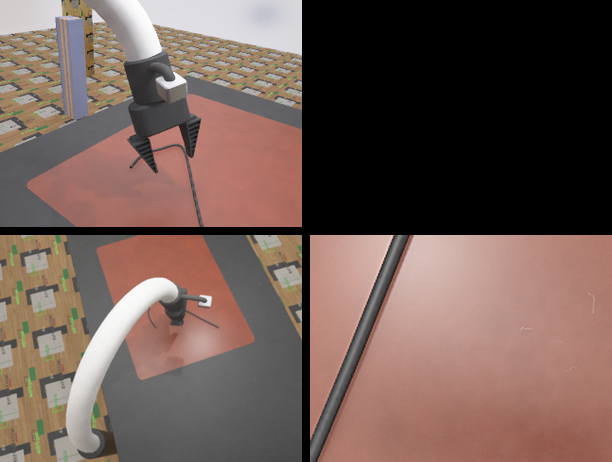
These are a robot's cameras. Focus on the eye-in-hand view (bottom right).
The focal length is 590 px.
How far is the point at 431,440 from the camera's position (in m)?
0.22

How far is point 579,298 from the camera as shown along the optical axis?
21.2 cm

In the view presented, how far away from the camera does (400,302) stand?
0.729 ft

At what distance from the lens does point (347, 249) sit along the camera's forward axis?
22.4 centimetres

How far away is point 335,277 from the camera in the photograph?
8.88 inches

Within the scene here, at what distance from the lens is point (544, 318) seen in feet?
0.70

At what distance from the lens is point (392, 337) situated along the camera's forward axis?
224 millimetres

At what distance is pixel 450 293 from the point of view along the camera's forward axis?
0.718ft
